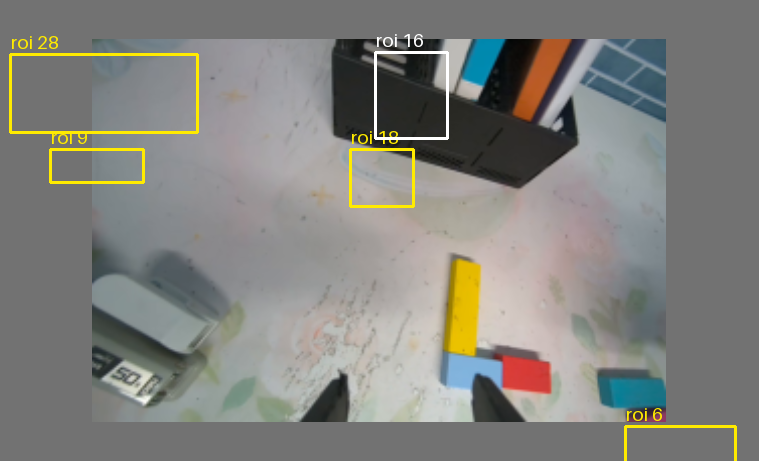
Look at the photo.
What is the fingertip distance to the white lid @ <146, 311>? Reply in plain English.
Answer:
Straight-line range from the fingertips to the white lid @ <146, 311>: 7.5 inches.
